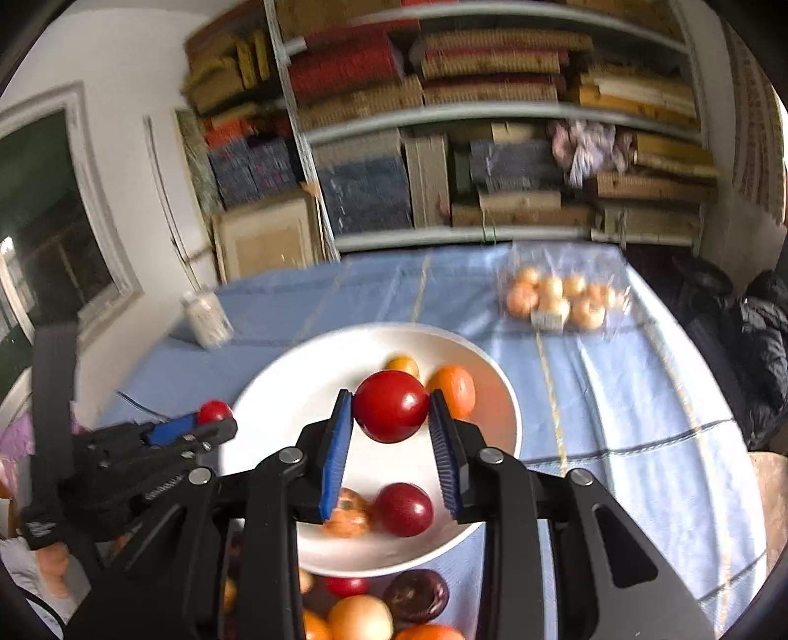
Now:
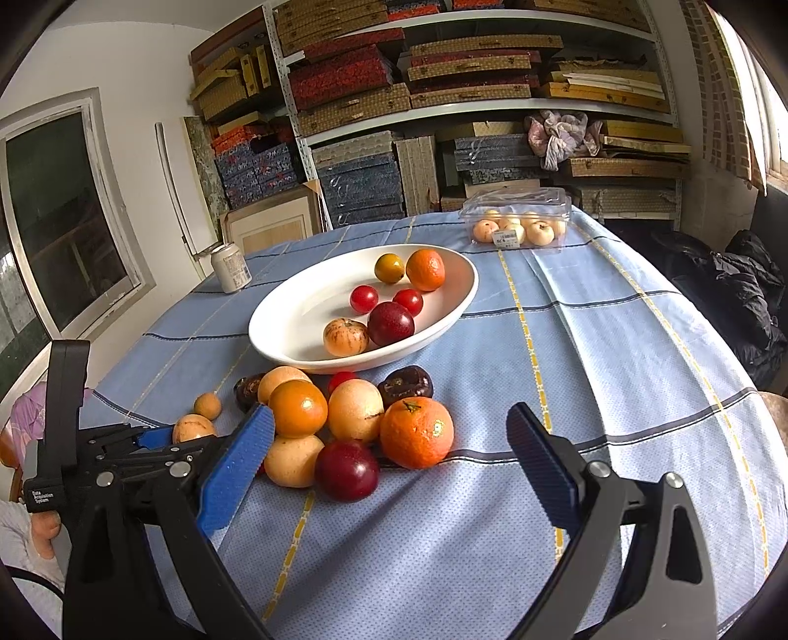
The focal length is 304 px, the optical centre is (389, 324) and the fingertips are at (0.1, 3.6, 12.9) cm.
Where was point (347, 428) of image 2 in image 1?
out of view
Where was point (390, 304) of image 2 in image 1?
[402, 488]
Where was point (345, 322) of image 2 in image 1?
[344, 504]
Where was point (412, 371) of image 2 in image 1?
[427, 581]
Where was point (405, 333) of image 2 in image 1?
[420, 525]
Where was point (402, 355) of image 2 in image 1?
[415, 559]
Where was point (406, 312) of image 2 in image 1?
[422, 499]
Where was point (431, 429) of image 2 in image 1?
out of view
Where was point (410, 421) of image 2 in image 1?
out of view
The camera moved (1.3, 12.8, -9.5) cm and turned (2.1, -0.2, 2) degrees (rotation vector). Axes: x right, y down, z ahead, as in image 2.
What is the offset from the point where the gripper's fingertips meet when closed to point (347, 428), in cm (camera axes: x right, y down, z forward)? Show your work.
In image 1: out of view, so can't triangulate
Estimated depth ≈ 18.5 cm
Right of the camera ≈ -2.6 cm
Down from the camera ≈ 6.6 cm
Offset = (right, down, depth) - fingertips = (-2.6, 6.6, 18.5) - (0.1, 3.6, 12.9) = (-2.7, 3.0, 5.6) cm
Between the fingers? no
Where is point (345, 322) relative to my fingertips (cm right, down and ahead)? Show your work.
In image 1: (344, 504)
Lens distortion: too large to triangulate
Estimated depth ≈ 27.1 cm
Right of the camera = (x - centre x) * depth / focal length = (345 - 389) * 27.1 / 304 = -3.9 cm
Down from the camera = (y - centre y) * depth / focal length = (322 - 324) * 27.1 / 304 = -0.2 cm
Offset = (right, down, depth) - fingertips = (-3.9, -0.2, 27.1) - (0.1, 3.6, 12.9) = (-4.0, -3.8, 14.2) cm
Between the fingers? no
